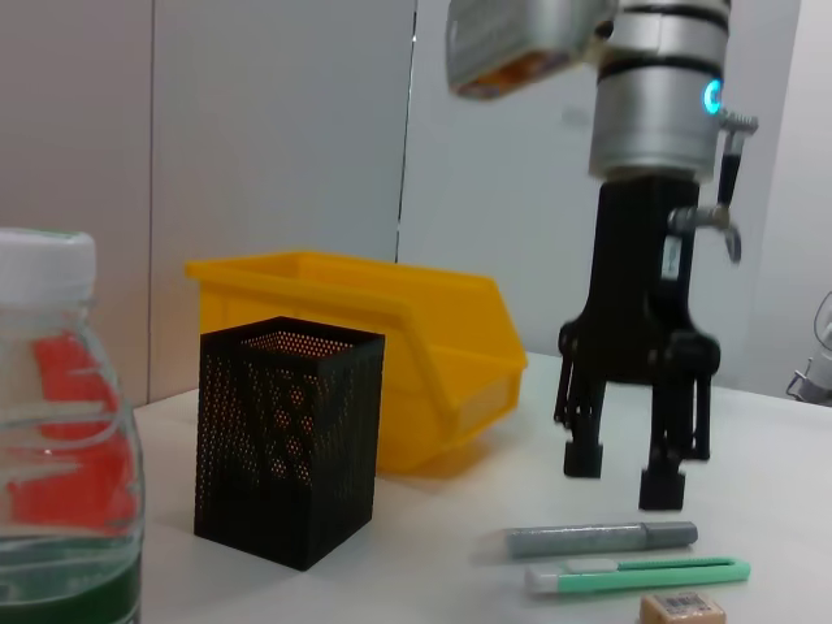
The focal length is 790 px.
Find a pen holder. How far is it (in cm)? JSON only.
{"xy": [287, 436], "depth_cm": 38.8}
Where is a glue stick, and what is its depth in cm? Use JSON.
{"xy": [602, 537], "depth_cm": 43.6}
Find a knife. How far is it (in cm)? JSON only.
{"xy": [636, 575], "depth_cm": 39.9}
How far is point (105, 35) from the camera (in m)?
0.532
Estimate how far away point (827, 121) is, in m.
1.812
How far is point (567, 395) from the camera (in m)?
0.390
